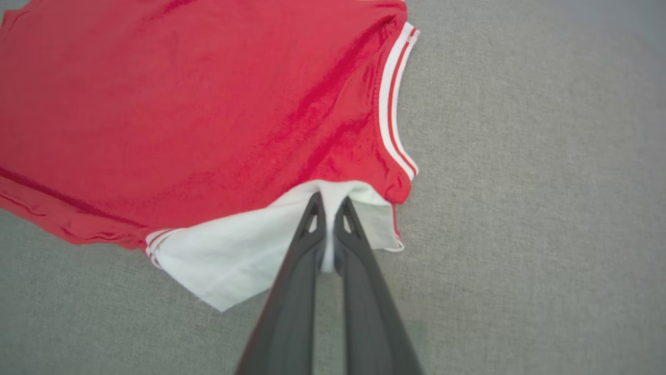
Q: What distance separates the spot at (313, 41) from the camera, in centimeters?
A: Depth: 23.5 cm.
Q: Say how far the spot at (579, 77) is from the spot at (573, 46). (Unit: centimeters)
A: It's about 4.3 cm.
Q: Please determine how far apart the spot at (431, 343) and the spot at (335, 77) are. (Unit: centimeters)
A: I get 21.7 cm.
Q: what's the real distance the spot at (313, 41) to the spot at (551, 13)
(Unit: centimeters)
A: The distance is about 26.5 cm.
